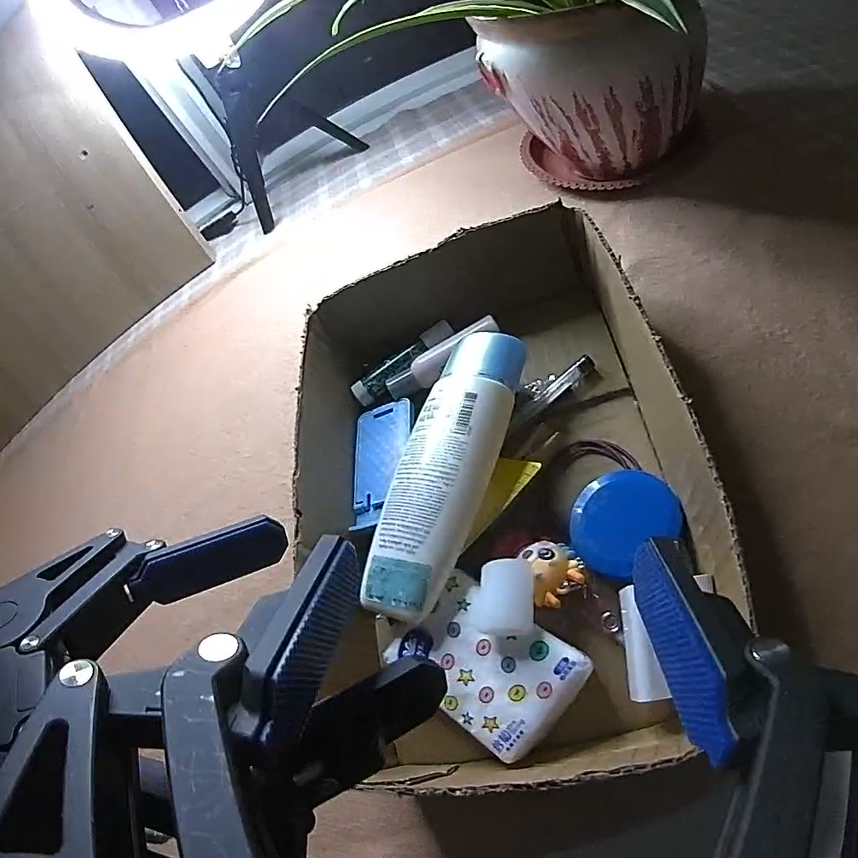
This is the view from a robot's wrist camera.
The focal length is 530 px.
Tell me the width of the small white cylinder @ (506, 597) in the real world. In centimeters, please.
2.4 cm
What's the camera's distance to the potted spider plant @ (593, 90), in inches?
10.5 in
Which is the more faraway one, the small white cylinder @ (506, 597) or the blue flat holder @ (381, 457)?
the blue flat holder
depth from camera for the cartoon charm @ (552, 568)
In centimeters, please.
21.1 cm
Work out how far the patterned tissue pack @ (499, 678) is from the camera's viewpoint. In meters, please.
0.186 m
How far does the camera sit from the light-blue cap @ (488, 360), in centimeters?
25.1 cm
